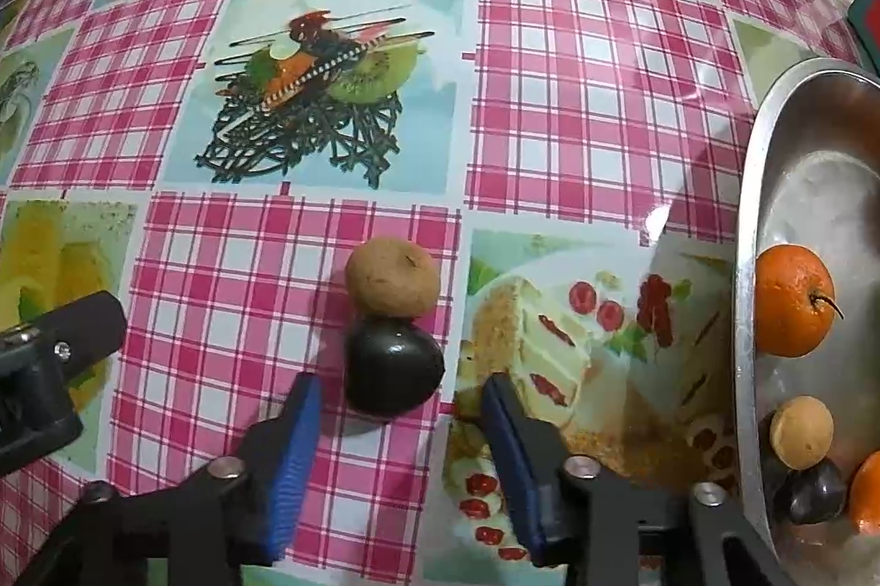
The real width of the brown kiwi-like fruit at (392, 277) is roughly three centimetres.
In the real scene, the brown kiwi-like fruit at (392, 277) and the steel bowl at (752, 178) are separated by eleven centimetres, point to point.
